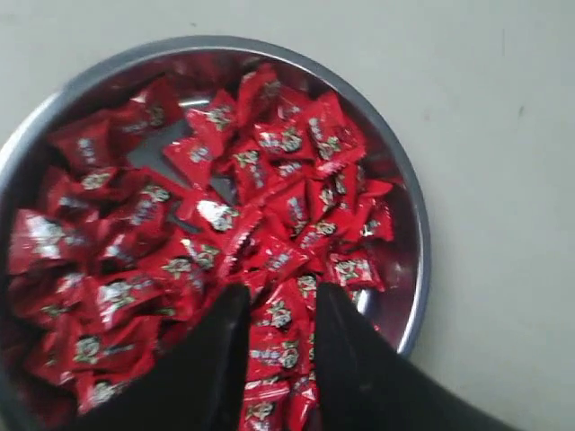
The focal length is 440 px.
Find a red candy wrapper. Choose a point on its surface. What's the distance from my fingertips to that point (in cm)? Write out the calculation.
Where the fingertips would meet: at (284, 314), depth ≈ 12.0 cm
Red candy wrapper: at (153, 109), depth ≈ 24.3 cm
Forward = object depth - fingertip depth = 24.3 - 12.0 = 12.3 cm
Right of the fingertips ≈ -7.2 cm
Down from the fingertips ≈ -7.9 cm
Straight-line distance = sqrt(forward^2 + right^2 + down^2) = sqrt(12.3^2 + (-7.2)^2 + (-7.9)^2) = 16.3 cm
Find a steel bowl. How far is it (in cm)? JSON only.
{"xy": [210, 62], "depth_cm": 24.5}
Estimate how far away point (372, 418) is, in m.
0.062
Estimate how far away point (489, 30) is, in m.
0.342
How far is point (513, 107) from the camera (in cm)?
33.9
